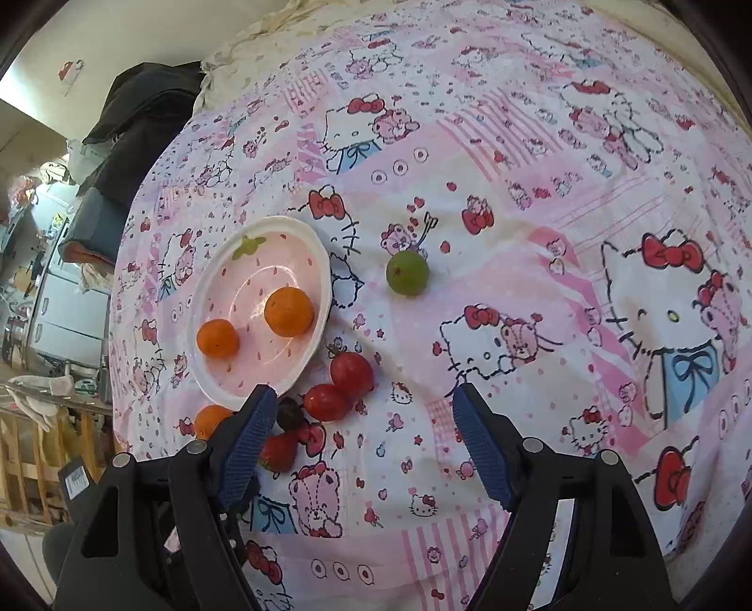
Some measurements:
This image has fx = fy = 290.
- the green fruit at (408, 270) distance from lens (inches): 8
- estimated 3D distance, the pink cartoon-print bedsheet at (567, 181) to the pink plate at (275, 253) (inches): 11
